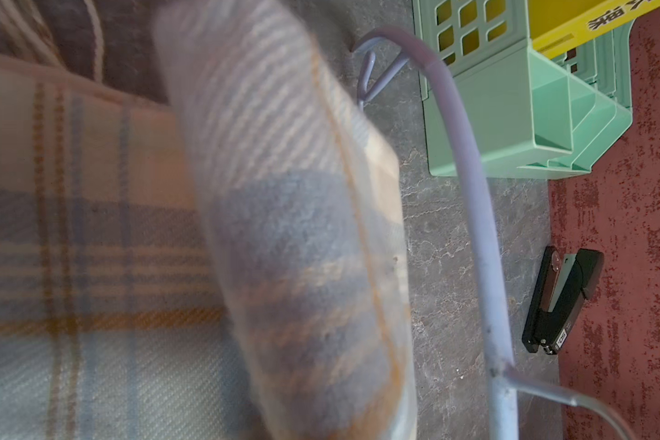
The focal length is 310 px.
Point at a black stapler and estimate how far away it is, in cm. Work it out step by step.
Position in the image: (570, 276)
Edges: (547, 353), (574, 254)
Size in pixels = √((574 − 547)² + (353 − 254)²) = 103 px
Physical size ≈ 13.6 cm
Distance from the camera = focal length × physical size ÷ size in pixels = 310 × 13.6 ÷ 103 = 40.9 cm
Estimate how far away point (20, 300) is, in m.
0.104
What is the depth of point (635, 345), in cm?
44.6
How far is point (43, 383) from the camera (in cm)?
10.3
